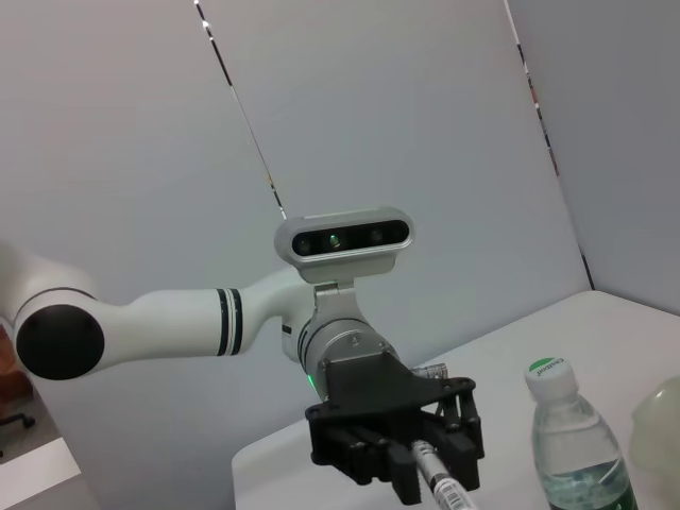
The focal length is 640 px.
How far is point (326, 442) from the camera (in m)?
0.40
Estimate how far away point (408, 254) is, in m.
0.95
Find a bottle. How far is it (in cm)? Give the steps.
Location: (579, 462)
Opposite edges: (534, 451), (609, 428)
Size in the image = √((609 − 534)² + (451 − 428)²) = 78 px
True size ≈ 5.3 cm
Distance from the camera = focal length × true size / size in the image = 640 × 5.3 / 78 = 43.5 cm
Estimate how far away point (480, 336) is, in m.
0.99
